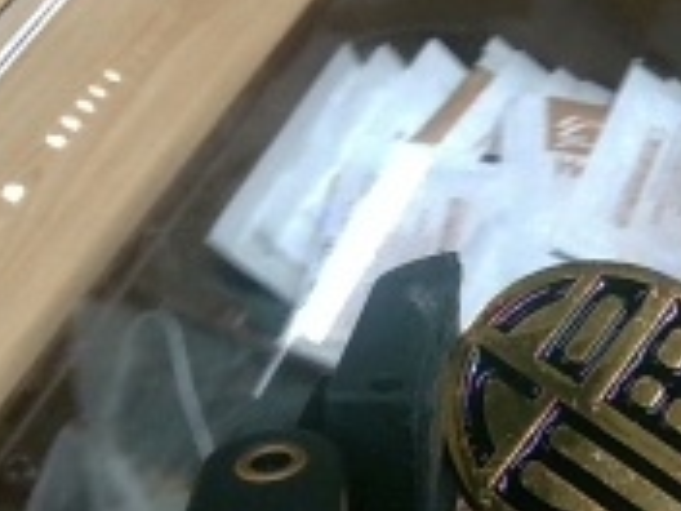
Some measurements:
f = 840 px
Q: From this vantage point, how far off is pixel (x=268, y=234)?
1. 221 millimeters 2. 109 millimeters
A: 1
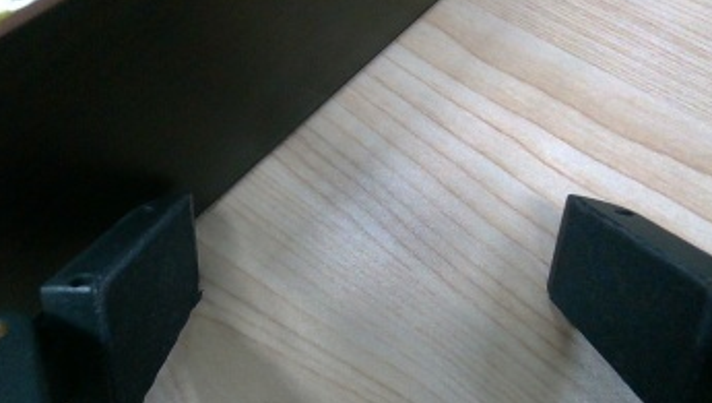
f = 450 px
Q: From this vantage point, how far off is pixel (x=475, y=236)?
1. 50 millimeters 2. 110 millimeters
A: 2
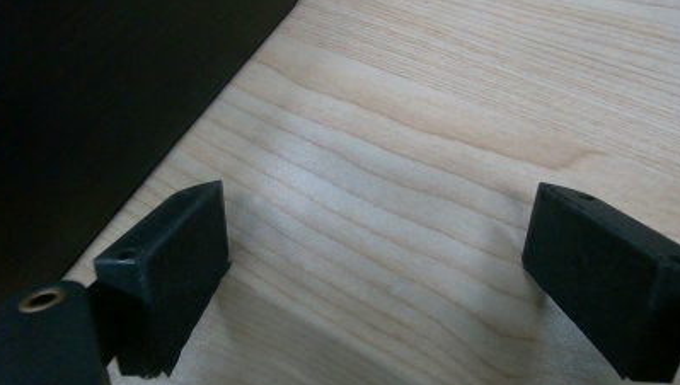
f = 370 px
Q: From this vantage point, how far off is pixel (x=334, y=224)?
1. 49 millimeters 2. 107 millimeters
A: 2
